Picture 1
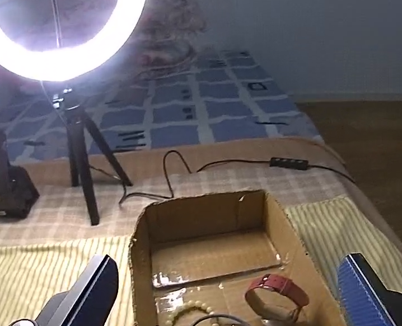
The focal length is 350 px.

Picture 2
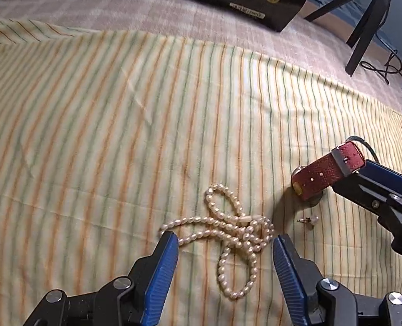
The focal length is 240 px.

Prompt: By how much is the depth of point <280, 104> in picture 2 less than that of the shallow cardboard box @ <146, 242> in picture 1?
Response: 8.7 in

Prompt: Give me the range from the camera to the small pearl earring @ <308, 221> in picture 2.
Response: 6.3 in

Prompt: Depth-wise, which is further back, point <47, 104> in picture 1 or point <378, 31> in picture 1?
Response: point <378, 31> in picture 1

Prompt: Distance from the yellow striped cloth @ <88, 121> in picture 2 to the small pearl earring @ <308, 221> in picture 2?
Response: 6.8 in

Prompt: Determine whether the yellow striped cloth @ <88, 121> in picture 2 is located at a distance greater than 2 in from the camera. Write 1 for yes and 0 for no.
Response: 1

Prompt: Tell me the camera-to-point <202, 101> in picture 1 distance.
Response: 38.9 in

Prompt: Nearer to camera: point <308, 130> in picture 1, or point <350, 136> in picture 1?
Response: point <308, 130> in picture 1

